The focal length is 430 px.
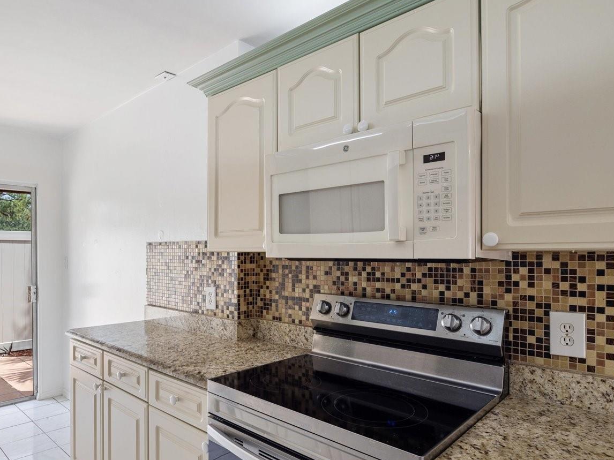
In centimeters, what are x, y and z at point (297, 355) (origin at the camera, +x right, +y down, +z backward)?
(-5, 55, -184)

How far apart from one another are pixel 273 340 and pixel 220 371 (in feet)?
1.85

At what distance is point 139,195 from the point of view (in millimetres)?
2918

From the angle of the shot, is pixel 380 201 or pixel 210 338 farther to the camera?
pixel 210 338

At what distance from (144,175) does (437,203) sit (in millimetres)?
2207

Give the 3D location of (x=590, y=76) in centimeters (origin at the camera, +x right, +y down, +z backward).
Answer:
(66, -36, -111)

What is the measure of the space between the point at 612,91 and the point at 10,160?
4147mm

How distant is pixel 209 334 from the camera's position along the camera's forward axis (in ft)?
7.41

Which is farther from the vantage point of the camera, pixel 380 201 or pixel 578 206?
pixel 380 201

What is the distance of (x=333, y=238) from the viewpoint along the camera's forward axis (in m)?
1.52

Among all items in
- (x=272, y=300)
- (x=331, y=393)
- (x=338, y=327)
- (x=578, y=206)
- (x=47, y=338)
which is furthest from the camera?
(x=47, y=338)

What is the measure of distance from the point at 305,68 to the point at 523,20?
2.43 ft

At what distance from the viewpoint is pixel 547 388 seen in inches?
54.0

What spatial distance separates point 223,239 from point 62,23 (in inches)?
50.9

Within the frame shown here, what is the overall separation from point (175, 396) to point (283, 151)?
1.05 metres

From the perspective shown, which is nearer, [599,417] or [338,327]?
[599,417]

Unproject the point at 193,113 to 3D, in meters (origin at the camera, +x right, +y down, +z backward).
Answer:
(-0.67, -0.69, -2.50)

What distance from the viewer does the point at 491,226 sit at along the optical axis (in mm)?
1240

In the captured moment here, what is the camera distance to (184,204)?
99.9 inches

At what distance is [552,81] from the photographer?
45.6 inches

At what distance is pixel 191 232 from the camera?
2.49 m

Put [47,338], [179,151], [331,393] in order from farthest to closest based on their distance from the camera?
[47,338], [179,151], [331,393]

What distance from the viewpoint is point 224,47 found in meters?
2.32
